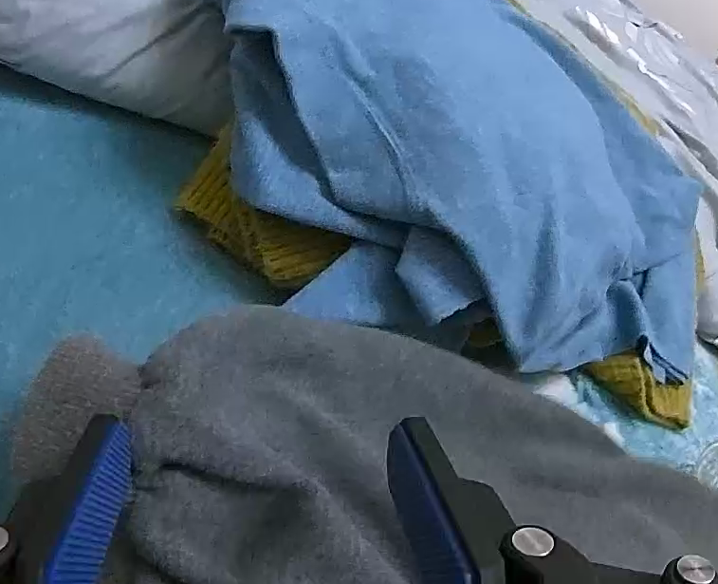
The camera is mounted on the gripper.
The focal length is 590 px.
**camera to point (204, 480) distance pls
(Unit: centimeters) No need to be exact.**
15 cm, roughly.

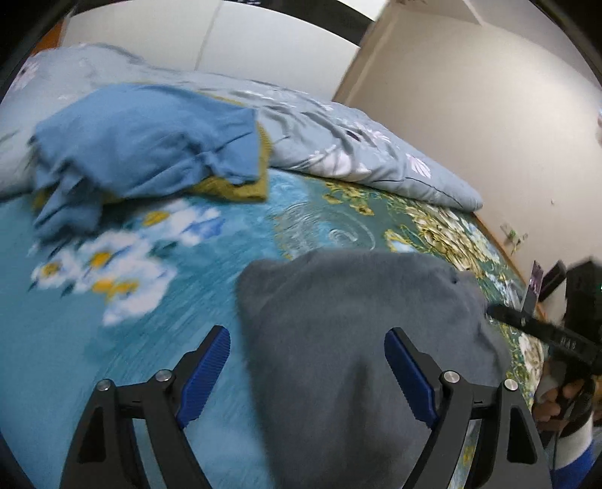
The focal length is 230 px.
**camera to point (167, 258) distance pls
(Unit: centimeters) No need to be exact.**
18 cm, roughly.

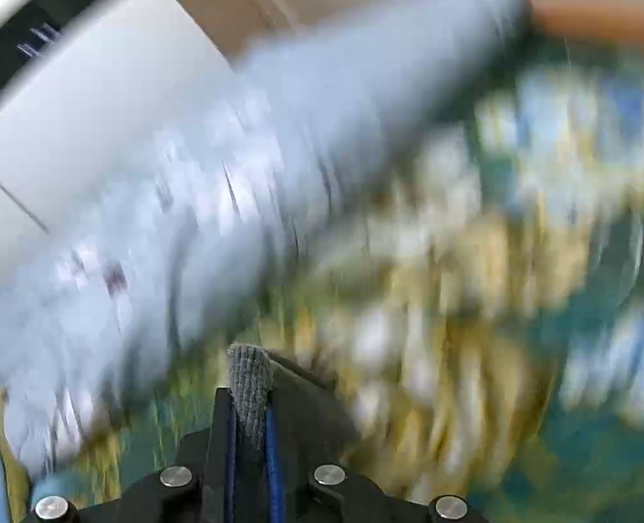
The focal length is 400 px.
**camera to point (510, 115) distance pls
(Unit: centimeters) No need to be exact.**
35 cm, roughly.

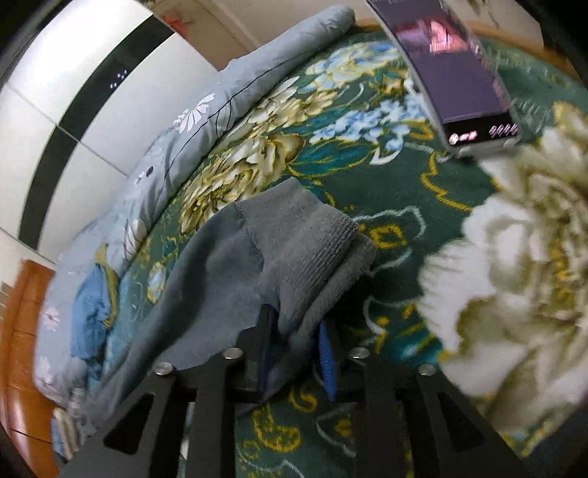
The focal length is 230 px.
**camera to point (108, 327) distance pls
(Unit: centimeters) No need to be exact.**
40 cm, roughly.

